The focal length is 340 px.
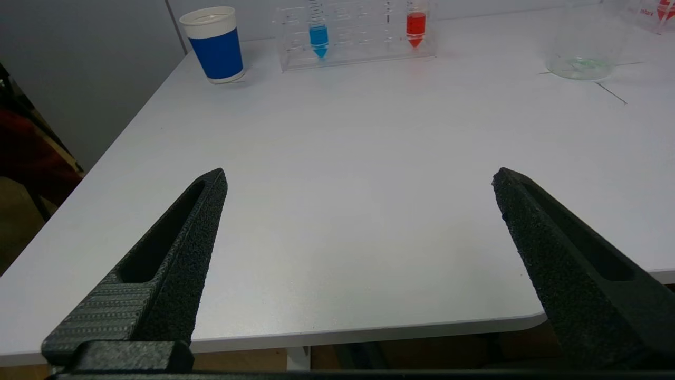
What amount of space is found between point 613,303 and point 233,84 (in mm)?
528

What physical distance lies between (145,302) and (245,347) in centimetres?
17.5

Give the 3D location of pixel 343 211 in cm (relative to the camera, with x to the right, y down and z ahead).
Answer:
(0.8, 2.1, 29.2)

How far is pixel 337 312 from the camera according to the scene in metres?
0.223

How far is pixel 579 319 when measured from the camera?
0.251 ft

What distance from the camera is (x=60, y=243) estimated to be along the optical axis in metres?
0.297

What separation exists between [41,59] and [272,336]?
90.6cm

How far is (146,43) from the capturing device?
2.374ft

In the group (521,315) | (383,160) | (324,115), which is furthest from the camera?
(324,115)

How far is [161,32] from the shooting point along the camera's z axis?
0.708 meters

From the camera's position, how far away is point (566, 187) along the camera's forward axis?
288mm

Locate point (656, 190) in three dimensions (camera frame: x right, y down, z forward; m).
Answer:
(0.263, 0.003, 0.274)

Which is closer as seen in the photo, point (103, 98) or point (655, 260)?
point (655, 260)

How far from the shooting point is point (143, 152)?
0.396 m

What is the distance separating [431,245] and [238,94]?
364mm

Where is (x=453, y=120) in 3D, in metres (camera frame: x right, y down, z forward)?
(0.134, -0.075, 0.381)

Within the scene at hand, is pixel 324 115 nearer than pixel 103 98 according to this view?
Yes

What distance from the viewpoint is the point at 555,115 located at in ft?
1.213

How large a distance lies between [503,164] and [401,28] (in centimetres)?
31.7

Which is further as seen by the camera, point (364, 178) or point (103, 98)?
point (103, 98)

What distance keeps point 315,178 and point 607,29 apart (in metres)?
0.379

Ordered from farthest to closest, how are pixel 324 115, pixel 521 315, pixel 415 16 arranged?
pixel 415 16
pixel 324 115
pixel 521 315

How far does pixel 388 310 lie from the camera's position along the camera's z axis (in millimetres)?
220
